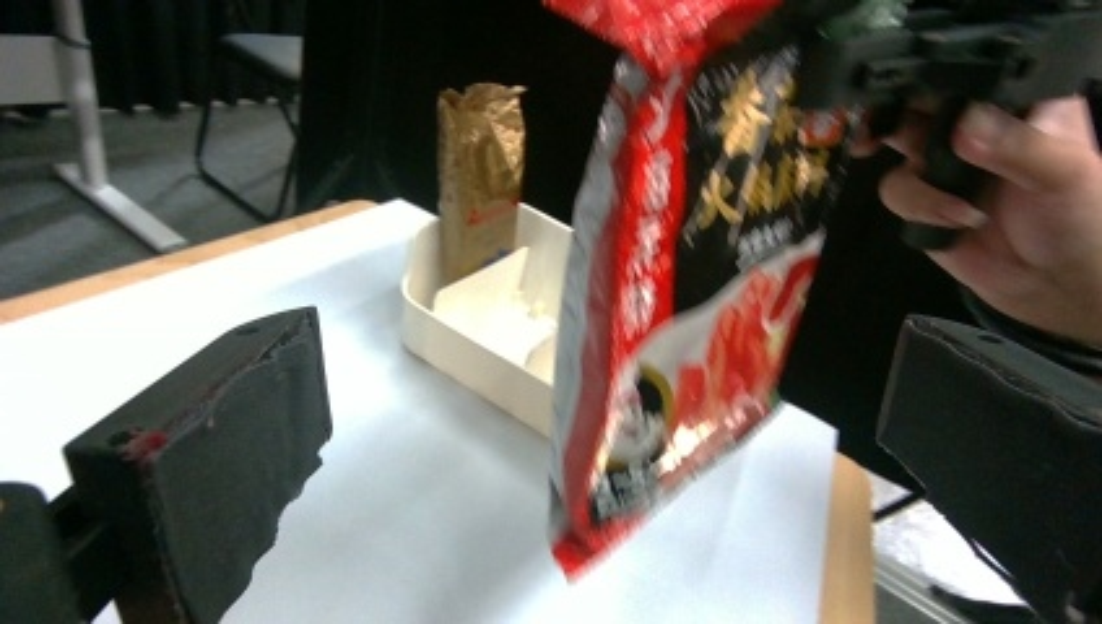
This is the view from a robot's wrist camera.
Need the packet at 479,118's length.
13.1 centimeters

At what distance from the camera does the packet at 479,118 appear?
39.2 centimeters

